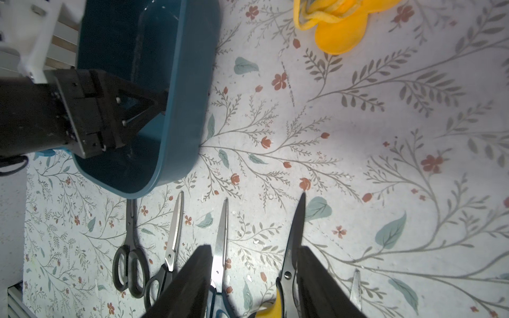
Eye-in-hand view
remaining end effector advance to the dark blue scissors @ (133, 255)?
11.0 cm.
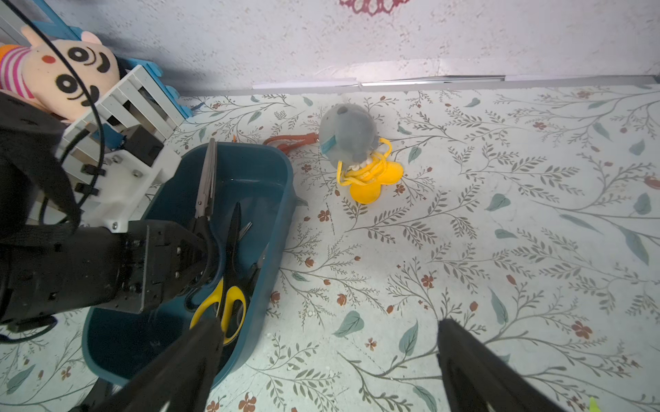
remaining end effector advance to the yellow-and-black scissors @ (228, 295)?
12.9 cm.
